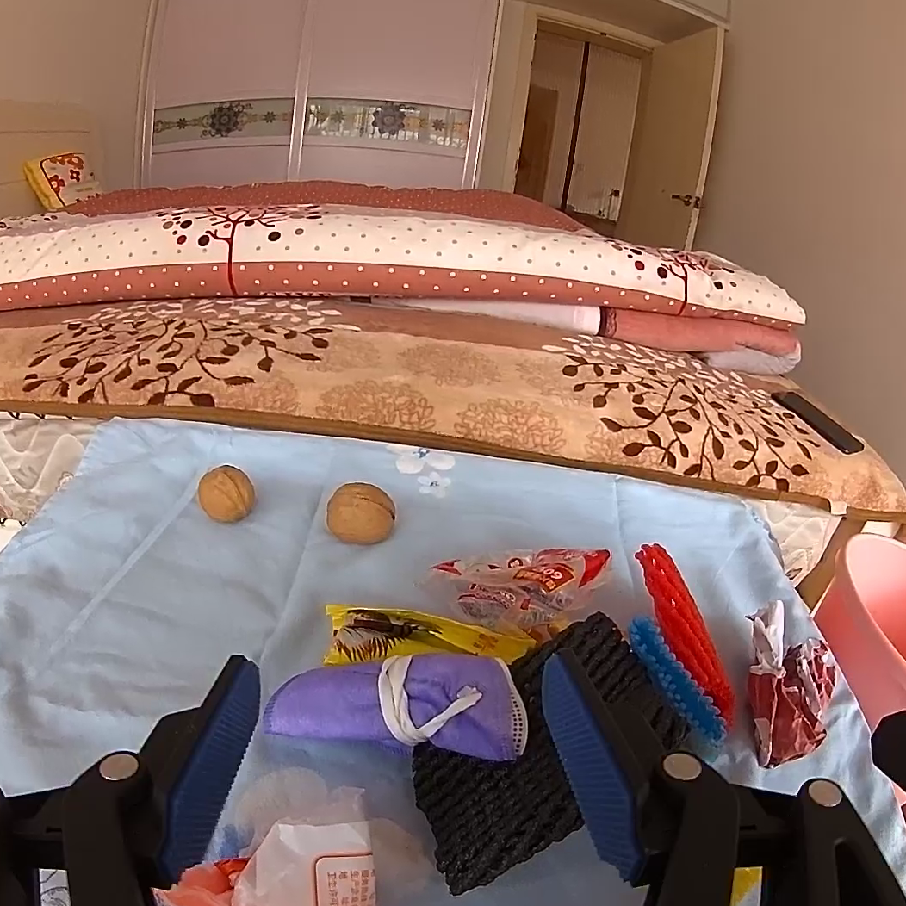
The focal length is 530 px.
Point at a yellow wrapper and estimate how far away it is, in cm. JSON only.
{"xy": [367, 634], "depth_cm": 22.3}
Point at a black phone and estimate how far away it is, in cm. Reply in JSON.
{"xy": [793, 400], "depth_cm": 60.3}
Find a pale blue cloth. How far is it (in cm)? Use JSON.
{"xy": [108, 615], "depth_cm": 23.9}
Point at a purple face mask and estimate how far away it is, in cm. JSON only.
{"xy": [463, 704], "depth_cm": 17.6}
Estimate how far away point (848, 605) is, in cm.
26.5
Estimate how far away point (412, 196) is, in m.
1.357
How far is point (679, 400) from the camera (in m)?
0.531
